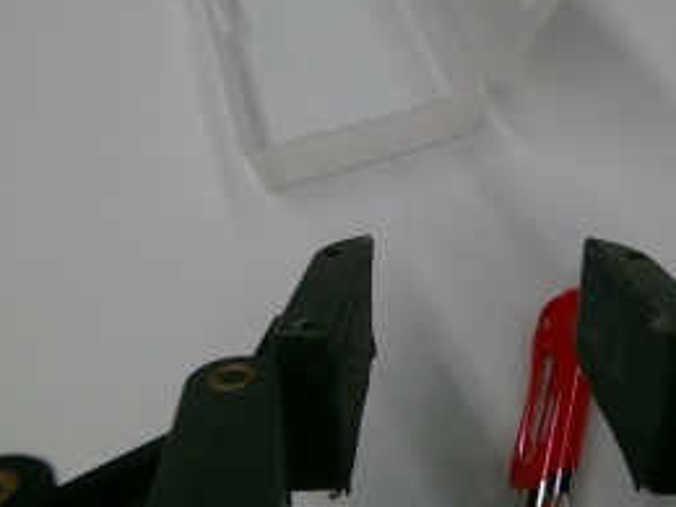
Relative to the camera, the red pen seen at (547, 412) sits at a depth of 12.8cm.
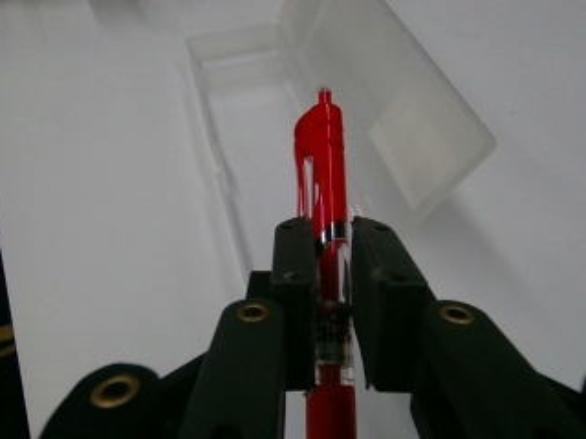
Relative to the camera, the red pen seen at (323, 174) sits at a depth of 9.9cm.
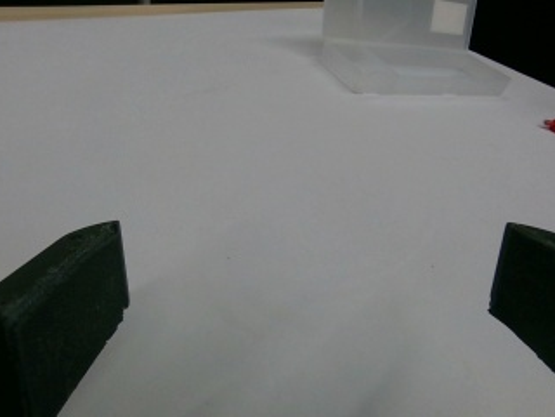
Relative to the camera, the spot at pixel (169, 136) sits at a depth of 24.1cm.
